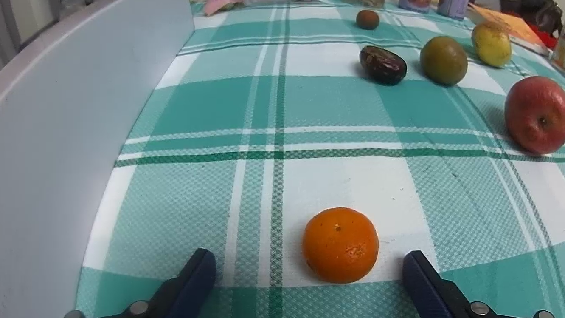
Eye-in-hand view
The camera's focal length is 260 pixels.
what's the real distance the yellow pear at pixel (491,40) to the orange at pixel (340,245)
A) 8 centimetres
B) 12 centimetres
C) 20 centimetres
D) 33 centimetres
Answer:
D)
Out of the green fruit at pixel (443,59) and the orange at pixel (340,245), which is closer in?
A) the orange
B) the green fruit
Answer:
A)
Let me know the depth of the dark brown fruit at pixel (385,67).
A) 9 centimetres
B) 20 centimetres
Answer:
B)
